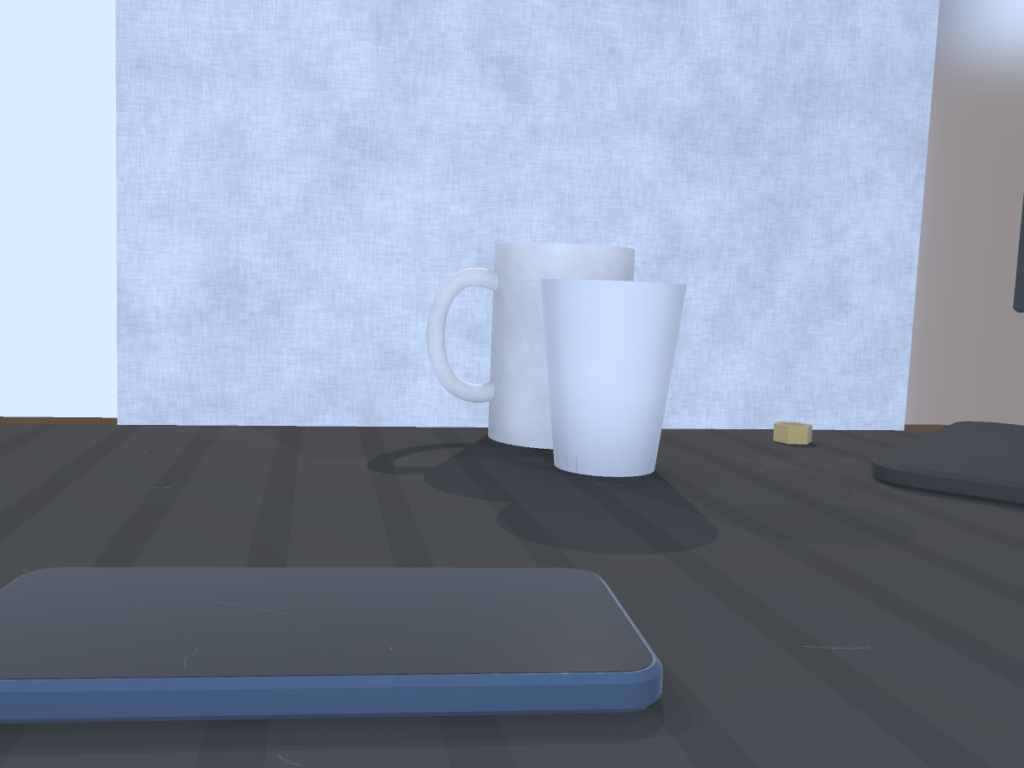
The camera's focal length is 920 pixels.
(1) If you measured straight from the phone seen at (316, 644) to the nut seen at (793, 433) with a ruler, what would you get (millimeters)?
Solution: 392
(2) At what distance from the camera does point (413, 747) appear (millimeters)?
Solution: 163
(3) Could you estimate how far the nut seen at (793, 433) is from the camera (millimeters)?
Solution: 523
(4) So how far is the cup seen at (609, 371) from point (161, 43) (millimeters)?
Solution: 601
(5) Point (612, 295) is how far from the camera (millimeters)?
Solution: 393
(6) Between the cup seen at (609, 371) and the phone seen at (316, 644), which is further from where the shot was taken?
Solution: cup
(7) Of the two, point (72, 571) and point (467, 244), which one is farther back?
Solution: point (467, 244)
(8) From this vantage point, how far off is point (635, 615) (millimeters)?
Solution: 234
